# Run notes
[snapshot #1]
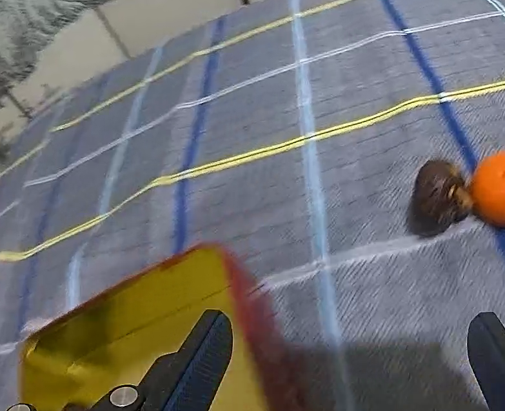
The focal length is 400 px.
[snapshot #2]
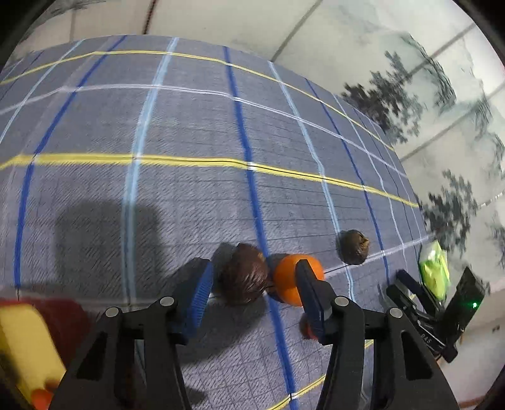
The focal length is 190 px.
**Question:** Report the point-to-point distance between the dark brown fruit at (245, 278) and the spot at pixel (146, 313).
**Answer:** 5.8 cm

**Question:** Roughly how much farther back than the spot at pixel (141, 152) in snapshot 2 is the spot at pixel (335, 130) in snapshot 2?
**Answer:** 18.3 cm

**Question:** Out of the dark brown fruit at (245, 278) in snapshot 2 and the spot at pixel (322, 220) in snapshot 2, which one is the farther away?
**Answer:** the spot at pixel (322, 220) in snapshot 2

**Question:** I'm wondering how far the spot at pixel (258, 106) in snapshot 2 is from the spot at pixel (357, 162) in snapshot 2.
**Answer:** 20.3 cm

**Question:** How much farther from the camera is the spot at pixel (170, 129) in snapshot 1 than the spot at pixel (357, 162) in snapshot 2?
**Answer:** 7.8 cm

